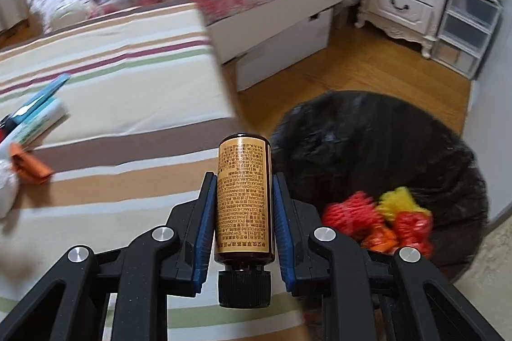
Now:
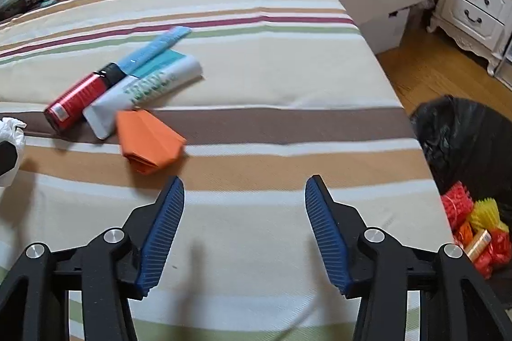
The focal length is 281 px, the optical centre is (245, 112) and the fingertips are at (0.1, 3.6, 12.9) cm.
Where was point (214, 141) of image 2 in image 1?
[65, 169]
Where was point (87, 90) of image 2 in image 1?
out of view
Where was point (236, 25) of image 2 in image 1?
[104, 66]
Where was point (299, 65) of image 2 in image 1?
[141, 95]
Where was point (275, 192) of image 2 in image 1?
[101, 204]
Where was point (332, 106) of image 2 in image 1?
[160, 127]
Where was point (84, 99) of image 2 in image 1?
out of view
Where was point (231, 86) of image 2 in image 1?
[87, 121]
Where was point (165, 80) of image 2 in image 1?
[39, 123]
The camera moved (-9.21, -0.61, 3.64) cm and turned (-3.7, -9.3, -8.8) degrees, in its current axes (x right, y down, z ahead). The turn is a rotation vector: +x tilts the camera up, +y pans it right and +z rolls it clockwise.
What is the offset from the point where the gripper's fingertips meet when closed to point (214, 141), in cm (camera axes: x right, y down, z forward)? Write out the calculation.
Match in image 1: (65, 169)
Lens distortion: too large to triangulate
Depth by eye ≈ 17.2 cm
Right of the camera = (x - centre x) × depth / focal length = (214 - 245) × 17.2 / 281 = -1.9 cm
Down from the camera = (y - centre y) × depth / focal length = (141 - 112) × 17.2 / 281 = 1.8 cm
From the fingertips = (right, down, depth) - fingertips = (-1.9, 1.8, 17.2) - (0.1, 3.6, 12.9) = (-2.0, -1.8, 4.3) cm
Would closing now pinch that exact spot? no
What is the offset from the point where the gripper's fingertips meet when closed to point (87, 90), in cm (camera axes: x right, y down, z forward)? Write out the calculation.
Match in image 1: out of view, so can't triangulate
Depth by eye ≈ 18.5 cm
Right of the camera ≈ -11.8 cm
Down from the camera ≈ -1.7 cm
From the fingertips = (right, down, depth) - fingertips = (-11.8, -1.7, 18.5) - (0.1, 3.6, 12.9) = (-11.9, -5.3, 5.6) cm
Would closing now pinch that exact spot? no
